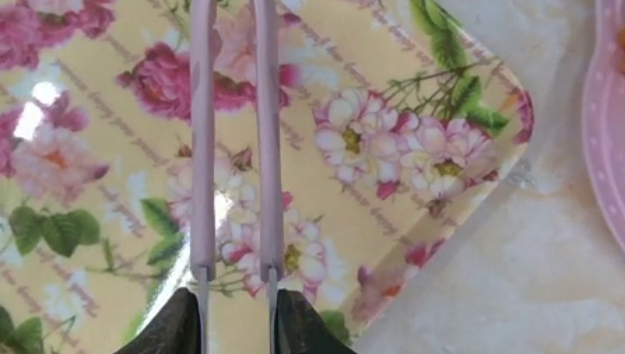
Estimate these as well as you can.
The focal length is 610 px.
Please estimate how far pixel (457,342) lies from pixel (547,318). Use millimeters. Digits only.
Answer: 35
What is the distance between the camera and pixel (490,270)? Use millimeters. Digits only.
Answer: 237
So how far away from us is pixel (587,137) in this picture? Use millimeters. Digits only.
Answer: 221
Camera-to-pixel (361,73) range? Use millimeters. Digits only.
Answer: 242
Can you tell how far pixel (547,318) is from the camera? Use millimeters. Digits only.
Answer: 236
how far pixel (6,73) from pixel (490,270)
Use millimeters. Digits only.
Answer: 206
